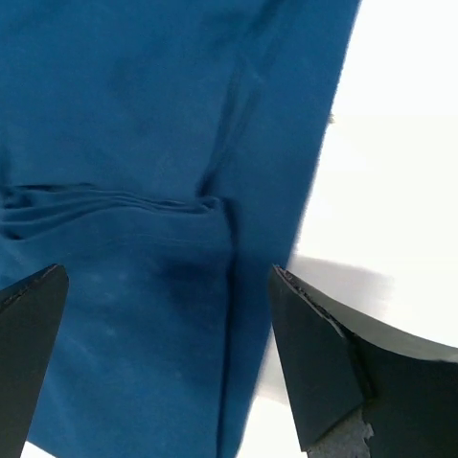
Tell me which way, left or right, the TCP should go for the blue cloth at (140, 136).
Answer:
Left.
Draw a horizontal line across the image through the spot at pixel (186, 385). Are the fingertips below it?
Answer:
No.
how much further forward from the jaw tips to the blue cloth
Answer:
~8.5 centimeters.
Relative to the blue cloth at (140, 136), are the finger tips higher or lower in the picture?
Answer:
Lower.
